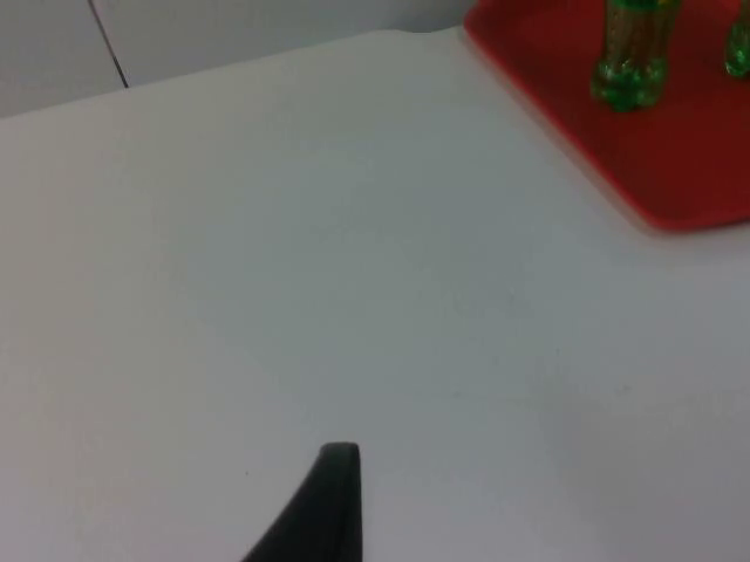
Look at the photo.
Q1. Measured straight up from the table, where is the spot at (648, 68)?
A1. about 4.1 centimeters

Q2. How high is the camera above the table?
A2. about 39.5 centimeters

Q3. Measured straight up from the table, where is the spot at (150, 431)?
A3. about 0.0 centimeters

